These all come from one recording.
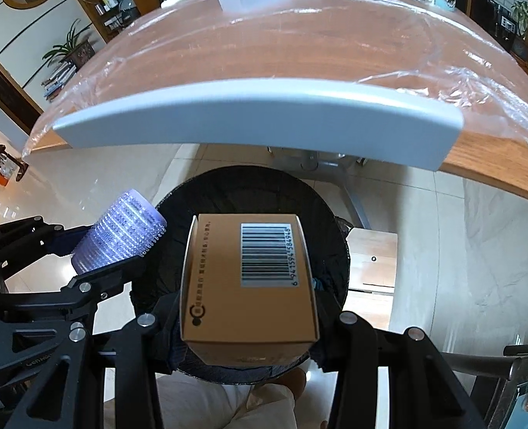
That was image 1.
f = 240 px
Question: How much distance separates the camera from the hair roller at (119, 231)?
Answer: 13.0cm

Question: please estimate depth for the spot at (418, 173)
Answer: 93.3cm

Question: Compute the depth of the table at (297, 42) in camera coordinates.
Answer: 14.2cm

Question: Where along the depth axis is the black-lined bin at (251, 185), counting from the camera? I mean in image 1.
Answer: 27.8cm

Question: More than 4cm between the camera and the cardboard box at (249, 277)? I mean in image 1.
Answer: Yes

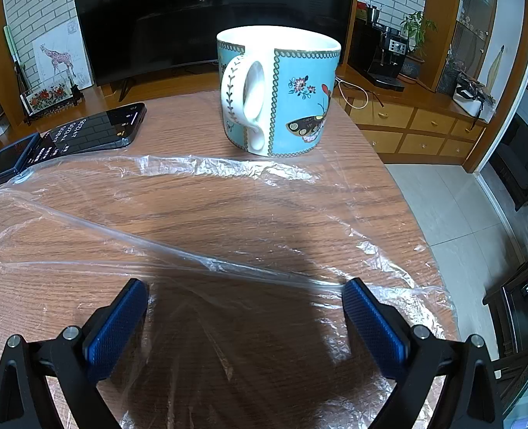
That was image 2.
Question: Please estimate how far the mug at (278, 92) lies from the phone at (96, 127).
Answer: 18.2cm

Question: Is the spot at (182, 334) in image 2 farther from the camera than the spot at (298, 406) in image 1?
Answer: No

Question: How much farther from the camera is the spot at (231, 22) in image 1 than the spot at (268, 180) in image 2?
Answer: 3.3cm

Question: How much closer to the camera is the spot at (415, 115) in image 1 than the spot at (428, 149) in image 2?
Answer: 128.2cm

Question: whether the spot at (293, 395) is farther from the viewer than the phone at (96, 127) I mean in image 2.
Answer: No

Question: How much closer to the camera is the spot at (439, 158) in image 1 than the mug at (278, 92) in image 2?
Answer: 3.6cm

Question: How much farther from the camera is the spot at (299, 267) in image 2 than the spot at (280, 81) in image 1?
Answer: 3.0cm

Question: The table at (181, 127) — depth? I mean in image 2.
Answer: 18.8cm

